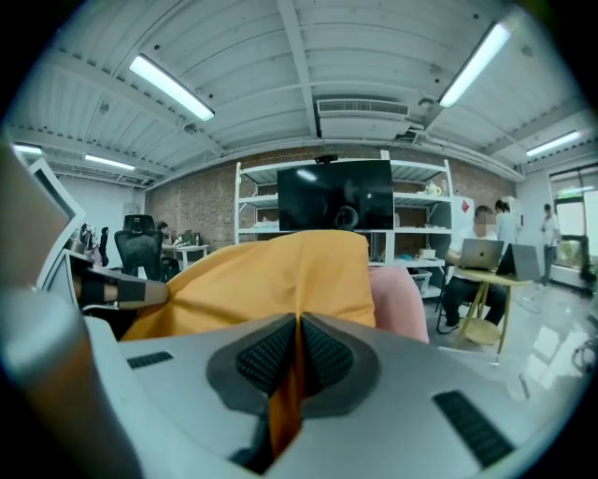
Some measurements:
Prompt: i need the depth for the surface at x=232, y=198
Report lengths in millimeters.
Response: about 2470 millimeters

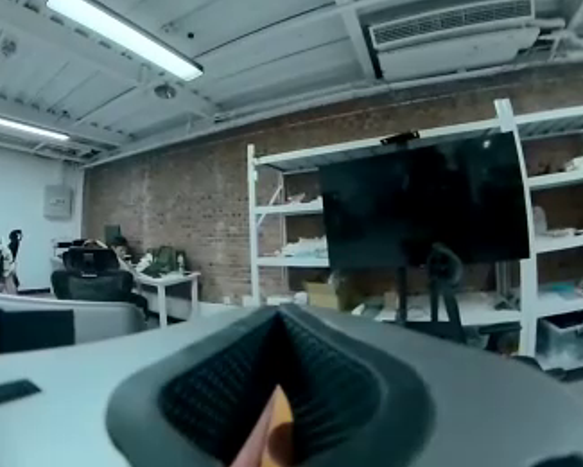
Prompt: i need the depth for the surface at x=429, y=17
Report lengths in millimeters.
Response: about 1374 millimeters

